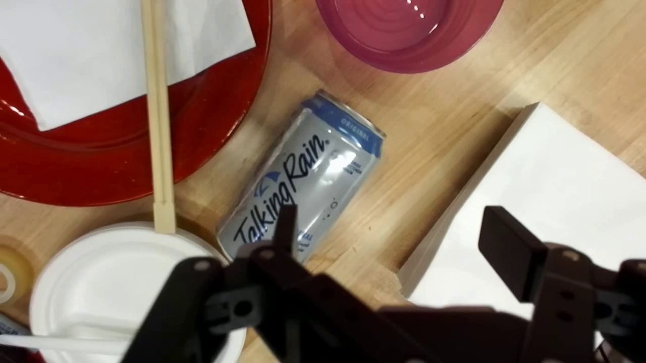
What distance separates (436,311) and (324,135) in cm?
13.7

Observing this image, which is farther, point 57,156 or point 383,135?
point 57,156

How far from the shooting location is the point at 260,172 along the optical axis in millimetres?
241

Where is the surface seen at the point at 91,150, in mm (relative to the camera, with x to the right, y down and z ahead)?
(-160, -21, 255)

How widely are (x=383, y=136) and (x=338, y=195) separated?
0.046 meters

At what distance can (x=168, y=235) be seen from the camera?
0.844 ft

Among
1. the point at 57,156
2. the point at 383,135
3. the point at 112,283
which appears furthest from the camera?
the point at 112,283

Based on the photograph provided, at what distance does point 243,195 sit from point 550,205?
0.218 m

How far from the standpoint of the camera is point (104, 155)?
25.4 centimetres

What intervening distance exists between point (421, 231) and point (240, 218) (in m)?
0.148

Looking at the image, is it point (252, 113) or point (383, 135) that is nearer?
point (383, 135)

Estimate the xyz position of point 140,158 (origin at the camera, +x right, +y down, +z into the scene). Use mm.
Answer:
(-125, -16, 252)

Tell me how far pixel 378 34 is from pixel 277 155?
0.376ft

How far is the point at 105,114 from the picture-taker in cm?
25.7

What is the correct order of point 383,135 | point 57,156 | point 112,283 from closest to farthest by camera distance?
point 383,135
point 57,156
point 112,283

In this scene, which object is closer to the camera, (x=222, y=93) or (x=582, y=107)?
(x=222, y=93)

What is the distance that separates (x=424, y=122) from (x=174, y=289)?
228 millimetres

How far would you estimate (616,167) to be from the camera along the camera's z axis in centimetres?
26.3

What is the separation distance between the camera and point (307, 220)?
223mm

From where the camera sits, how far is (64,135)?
0.256m

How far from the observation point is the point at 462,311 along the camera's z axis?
9.5cm

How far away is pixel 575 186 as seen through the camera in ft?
0.866

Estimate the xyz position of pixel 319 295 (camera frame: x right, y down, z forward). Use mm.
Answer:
(-1, 28, 90)
